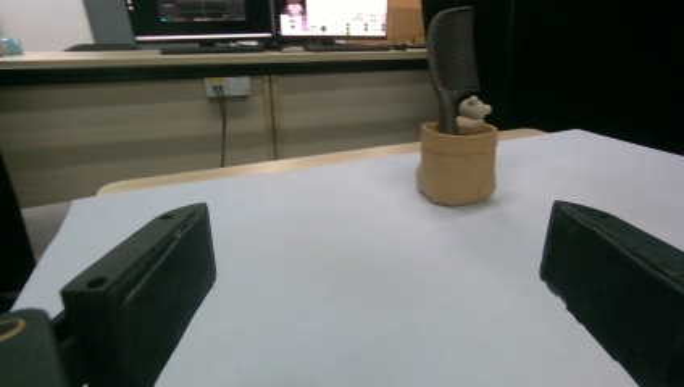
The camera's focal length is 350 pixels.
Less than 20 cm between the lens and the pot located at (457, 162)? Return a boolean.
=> False
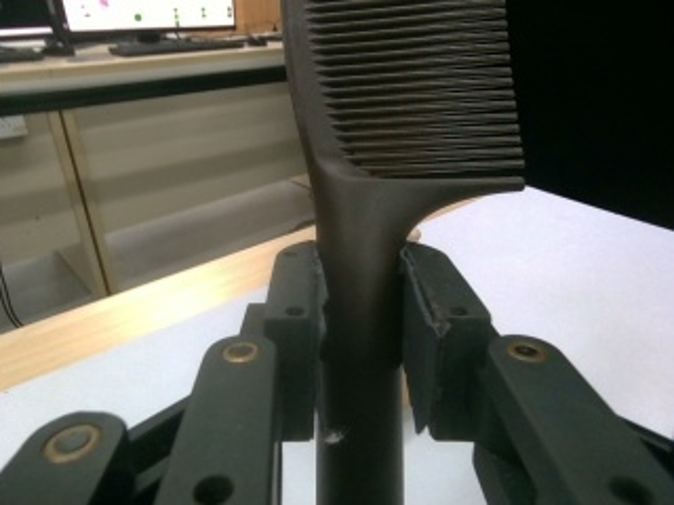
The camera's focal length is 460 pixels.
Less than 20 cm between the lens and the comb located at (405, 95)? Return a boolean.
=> True
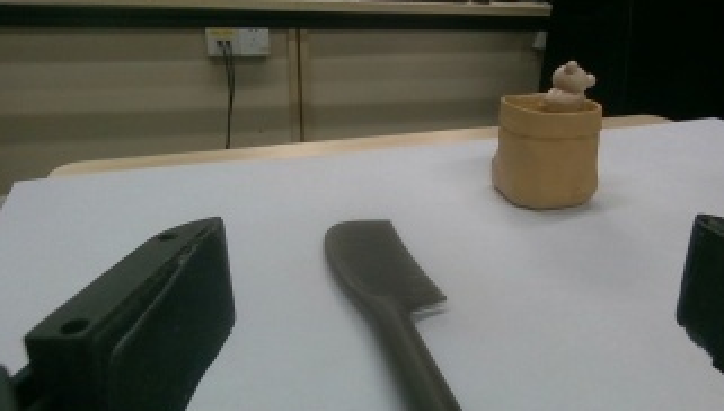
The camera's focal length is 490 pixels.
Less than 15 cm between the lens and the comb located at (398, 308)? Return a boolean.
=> False
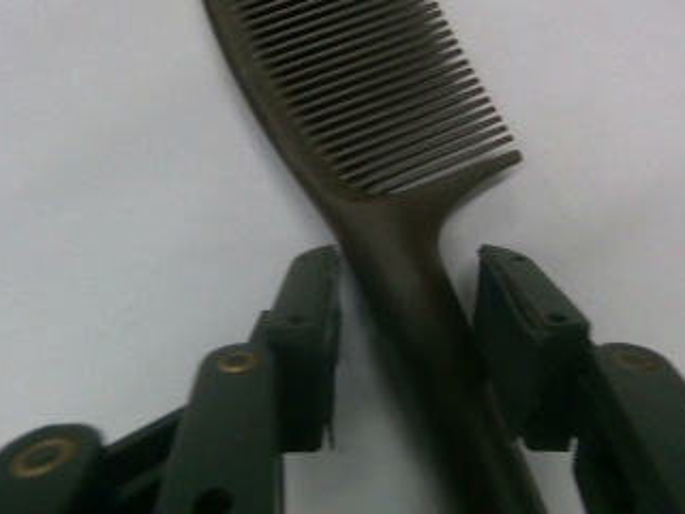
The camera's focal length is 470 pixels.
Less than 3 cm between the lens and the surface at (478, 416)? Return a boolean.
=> False
